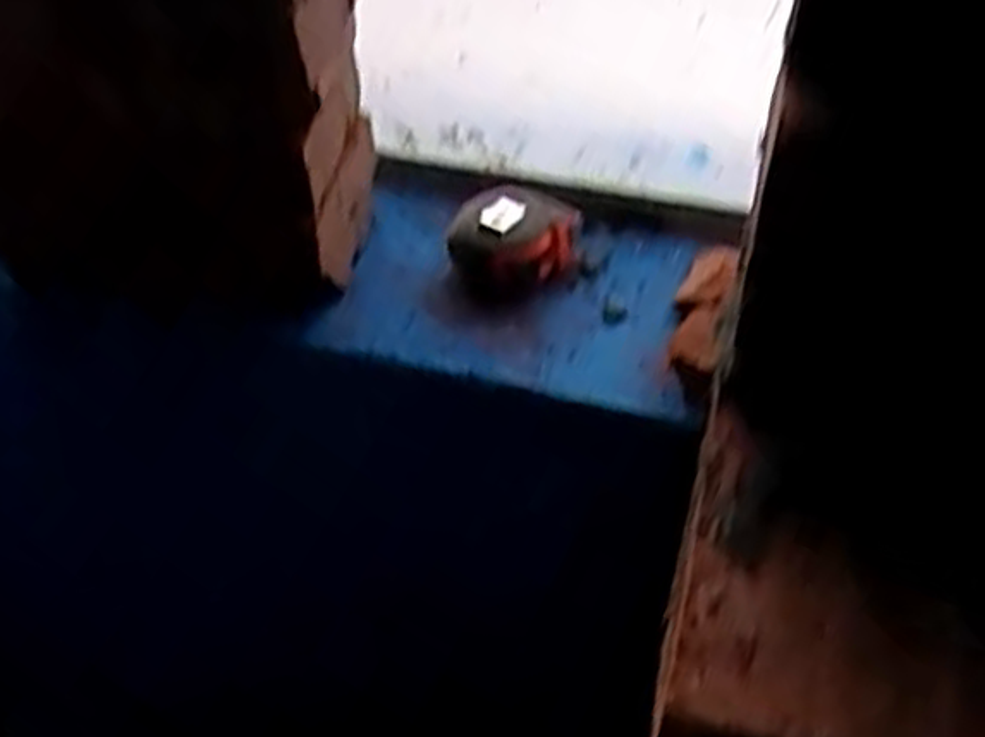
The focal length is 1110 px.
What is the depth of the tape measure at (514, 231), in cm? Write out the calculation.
Opposite edges: (445, 235), (579, 235)
True size ≈ 8.5 cm
Size in pixels = 579 - 445 = 134 px
Distance = focal length * true size / size in pixels = 1110 * 8.5 / 134 = 70.4 cm
